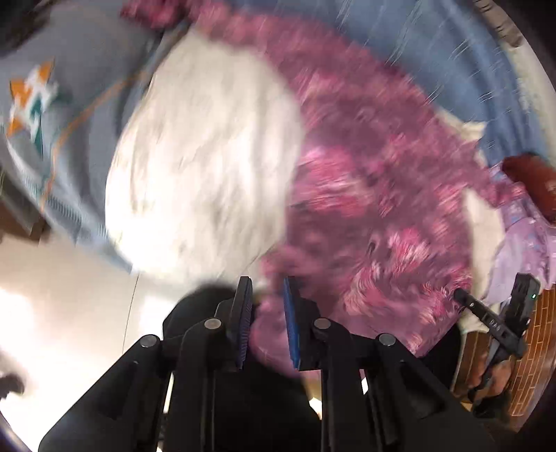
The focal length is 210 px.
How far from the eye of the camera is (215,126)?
19.7cm

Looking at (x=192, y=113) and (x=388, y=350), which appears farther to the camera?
(x=192, y=113)

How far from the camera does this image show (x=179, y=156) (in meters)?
0.187

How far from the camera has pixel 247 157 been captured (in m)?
0.198

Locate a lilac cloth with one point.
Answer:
(521, 236)

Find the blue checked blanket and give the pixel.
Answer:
[434, 58]

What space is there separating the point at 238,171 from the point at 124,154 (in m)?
0.126

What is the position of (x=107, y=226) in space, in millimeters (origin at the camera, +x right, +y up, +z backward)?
(-180, 3, -189)

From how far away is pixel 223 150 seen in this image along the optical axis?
195 mm

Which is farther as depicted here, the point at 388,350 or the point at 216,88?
the point at 216,88

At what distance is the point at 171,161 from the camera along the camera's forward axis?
0.607 feet

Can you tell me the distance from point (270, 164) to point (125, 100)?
20.2 centimetres

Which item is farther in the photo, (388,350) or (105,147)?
(105,147)

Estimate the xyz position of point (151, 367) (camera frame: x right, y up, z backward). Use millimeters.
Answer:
(-41, -48, -55)

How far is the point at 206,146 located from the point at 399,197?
0.234 m

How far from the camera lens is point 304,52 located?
10.22 inches

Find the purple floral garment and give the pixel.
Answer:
[365,181]

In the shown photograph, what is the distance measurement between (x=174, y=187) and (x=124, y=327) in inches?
35.32

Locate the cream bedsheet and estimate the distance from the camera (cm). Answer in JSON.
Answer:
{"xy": [208, 156], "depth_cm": 19.2}

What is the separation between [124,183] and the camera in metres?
0.177

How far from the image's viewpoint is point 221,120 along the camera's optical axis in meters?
0.199
